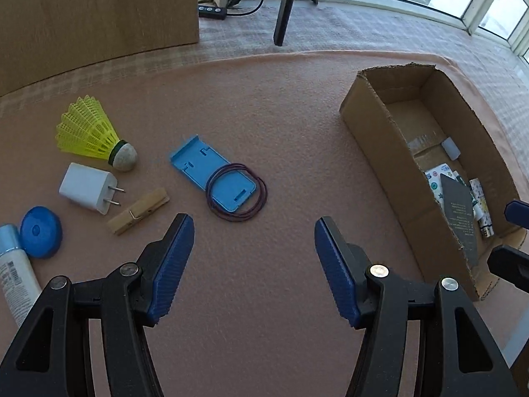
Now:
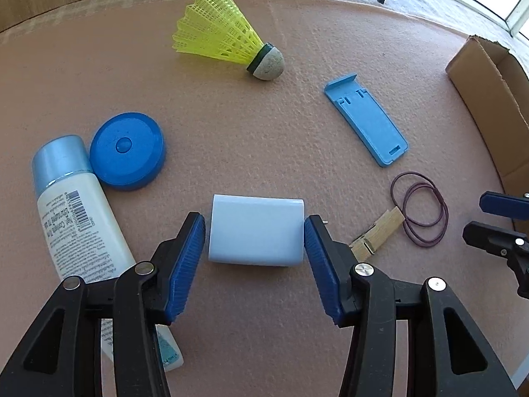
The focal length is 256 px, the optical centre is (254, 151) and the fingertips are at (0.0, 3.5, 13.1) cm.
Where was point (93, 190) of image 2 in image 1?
[22, 260]
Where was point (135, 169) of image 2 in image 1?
[43, 246]
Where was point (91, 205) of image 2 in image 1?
[21, 269]
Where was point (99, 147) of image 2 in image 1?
[24, 231]
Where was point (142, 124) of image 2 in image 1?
[45, 215]
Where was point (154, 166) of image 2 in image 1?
[51, 244]
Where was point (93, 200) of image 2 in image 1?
[22, 267]
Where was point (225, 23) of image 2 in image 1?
[89, 126]
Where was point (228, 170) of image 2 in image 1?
[97, 244]
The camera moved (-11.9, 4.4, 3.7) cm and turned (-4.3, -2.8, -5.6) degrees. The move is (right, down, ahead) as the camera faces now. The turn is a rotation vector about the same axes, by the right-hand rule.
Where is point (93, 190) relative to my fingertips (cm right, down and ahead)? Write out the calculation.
Same point in image 1: (22, 260)
Lens distortion: too large to triangulate
Depth ≈ 11.7 cm
Right of the camera ≈ -8.7 cm
Down from the camera ≈ 2.1 cm
Offset = (right, down, depth) - fingertips = (-8.7, 2.1, 11.7) - (0.0, 3.5, 13.1) = (-8.7, -1.4, -1.4) cm
Between the fingers? no
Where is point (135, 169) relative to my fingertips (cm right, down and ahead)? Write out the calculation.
Same point in image 1: (43, 246)
Lens distortion: too large to triangulate
Depth ≈ 13.6 cm
Right of the camera ≈ -6.9 cm
Down from the camera ≈ 1.0 cm
Offset = (right, down, depth) - fingertips = (-6.9, 1.0, 13.6) - (0.0, 3.5, 13.1) = (-6.9, -2.5, 0.5) cm
Between the fingers? no
